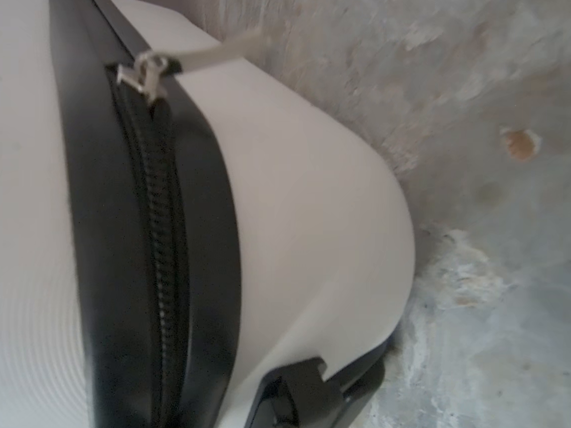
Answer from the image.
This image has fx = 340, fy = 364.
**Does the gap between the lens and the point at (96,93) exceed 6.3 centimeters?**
yes

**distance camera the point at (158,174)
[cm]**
7.9 centimeters

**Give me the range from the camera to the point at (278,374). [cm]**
9.6 centimeters

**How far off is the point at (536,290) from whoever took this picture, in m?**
0.112 meters

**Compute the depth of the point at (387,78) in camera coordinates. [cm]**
15.3 centimeters

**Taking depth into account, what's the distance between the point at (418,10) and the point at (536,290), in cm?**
9.7 centimeters

